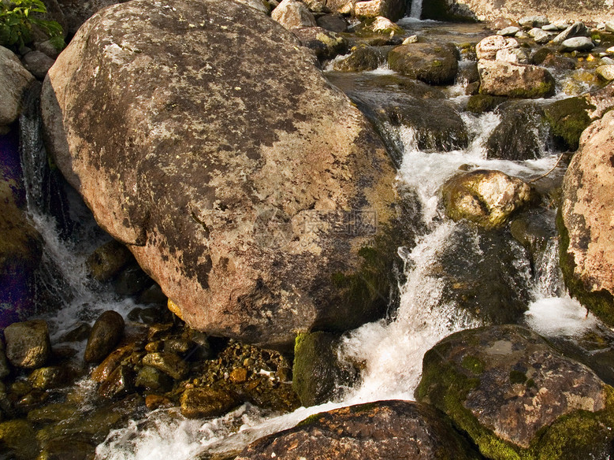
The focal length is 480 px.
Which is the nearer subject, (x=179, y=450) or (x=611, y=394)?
(x=611, y=394)

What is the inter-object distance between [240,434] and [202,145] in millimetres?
3552

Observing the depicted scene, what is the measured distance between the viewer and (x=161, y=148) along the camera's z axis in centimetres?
619

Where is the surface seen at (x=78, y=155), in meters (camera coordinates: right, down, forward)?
(-3.32, -1.08, 6.97)

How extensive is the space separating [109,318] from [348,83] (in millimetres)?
7397

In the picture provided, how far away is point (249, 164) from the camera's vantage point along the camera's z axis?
619 cm

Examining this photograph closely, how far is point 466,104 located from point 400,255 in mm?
4829

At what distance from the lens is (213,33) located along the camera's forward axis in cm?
761

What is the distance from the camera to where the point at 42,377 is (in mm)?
6091

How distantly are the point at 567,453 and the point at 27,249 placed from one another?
712 centimetres

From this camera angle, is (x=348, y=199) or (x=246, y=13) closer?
(x=348, y=199)

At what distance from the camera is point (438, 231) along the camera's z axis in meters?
6.75

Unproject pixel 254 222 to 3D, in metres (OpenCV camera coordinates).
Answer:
(-0.63, -0.09, 5.73)

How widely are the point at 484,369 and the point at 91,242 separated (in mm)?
6420

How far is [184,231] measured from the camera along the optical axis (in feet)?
18.9

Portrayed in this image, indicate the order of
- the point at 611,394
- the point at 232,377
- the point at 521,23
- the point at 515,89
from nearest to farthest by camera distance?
the point at 611,394 → the point at 232,377 → the point at 515,89 → the point at 521,23

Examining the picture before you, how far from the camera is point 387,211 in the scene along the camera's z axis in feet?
21.6

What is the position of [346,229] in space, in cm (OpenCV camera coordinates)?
(51, -1, 611)

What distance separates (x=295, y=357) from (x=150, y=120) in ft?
11.9

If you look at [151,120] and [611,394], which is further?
[151,120]

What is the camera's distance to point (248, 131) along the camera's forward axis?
6523 millimetres

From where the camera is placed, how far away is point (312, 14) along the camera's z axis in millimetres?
16640

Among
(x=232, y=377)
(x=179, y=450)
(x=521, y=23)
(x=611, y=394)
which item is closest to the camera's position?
(x=611, y=394)
